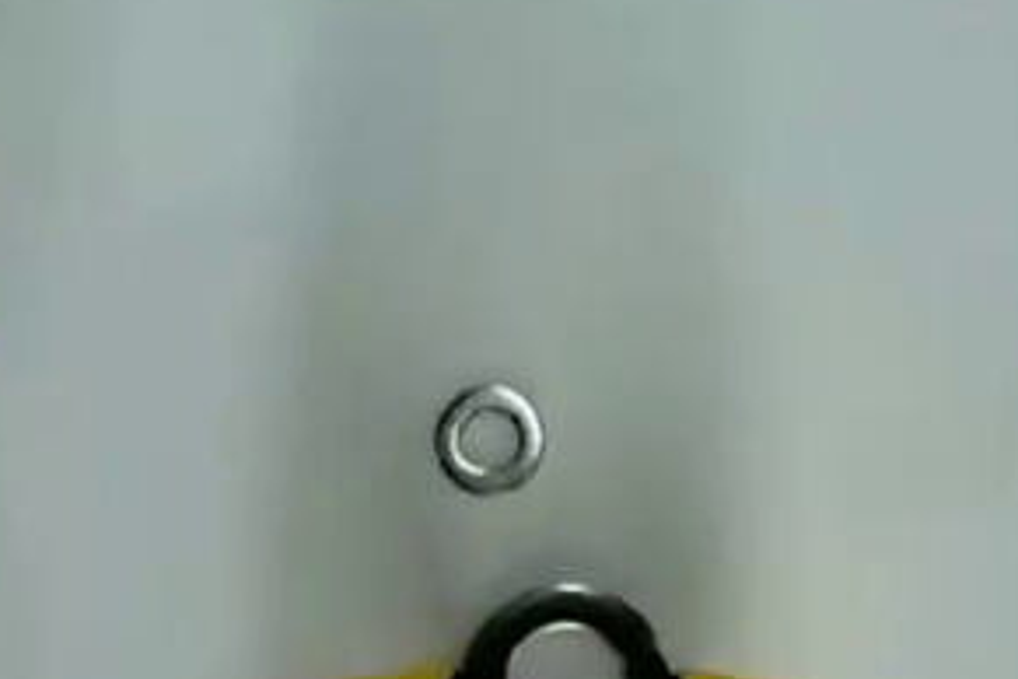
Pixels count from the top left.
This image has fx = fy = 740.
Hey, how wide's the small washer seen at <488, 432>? 2.0 cm.
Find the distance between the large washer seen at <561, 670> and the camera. 12.2 cm.
